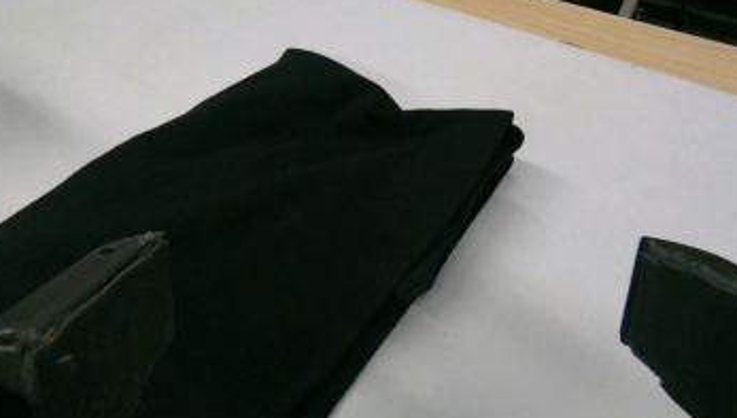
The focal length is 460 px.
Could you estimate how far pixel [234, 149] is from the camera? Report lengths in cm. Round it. About 27 cm.
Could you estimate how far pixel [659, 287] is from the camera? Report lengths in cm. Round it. About 8 cm.
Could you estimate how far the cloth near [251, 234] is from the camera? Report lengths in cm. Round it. About 23 cm.
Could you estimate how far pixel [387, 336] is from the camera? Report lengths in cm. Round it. About 21 cm.
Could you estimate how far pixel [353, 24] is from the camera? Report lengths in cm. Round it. About 37 cm.
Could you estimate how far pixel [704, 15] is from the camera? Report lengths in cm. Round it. About 150 cm.
